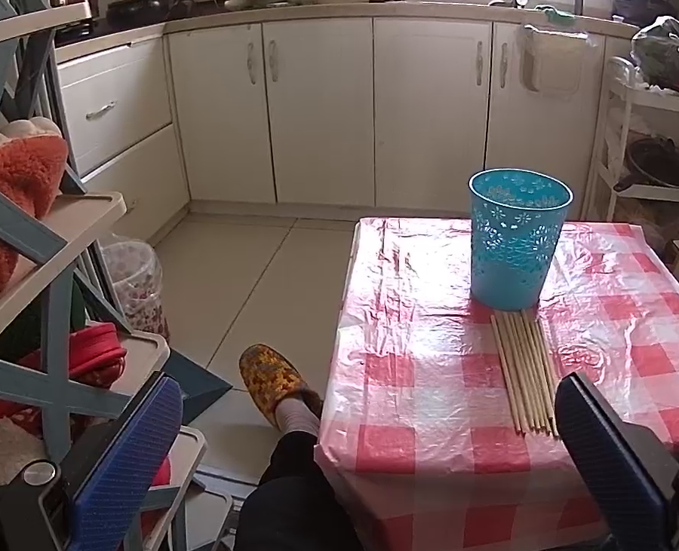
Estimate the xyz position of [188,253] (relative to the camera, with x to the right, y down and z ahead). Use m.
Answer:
(-0.536, -0.073, 1.587)

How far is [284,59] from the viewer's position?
4.589 feet

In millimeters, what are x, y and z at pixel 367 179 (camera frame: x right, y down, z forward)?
(97, -334, 1586)

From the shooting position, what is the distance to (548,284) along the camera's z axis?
2.095 feet

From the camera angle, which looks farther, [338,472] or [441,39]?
[441,39]

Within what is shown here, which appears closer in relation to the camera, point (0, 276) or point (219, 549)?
point (0, 276)

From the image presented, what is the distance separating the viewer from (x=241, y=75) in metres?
1.455

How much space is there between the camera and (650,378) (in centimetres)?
45.3

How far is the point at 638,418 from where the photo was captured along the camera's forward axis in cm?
40.7

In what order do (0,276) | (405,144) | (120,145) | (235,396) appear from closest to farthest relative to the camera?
1. (0,276)
2. (235,396)
3. (120,145)
4. (405,144)

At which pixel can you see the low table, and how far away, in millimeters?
[415, 435], 433 millimeters

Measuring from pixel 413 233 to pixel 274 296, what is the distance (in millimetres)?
692

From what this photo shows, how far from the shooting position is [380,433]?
43.8 cm

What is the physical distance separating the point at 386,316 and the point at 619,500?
523 millimetres

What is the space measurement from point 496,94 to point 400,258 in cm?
90.7

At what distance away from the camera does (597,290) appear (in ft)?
2.000

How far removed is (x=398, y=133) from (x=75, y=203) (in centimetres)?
125.5

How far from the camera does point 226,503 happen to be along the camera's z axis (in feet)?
2.092
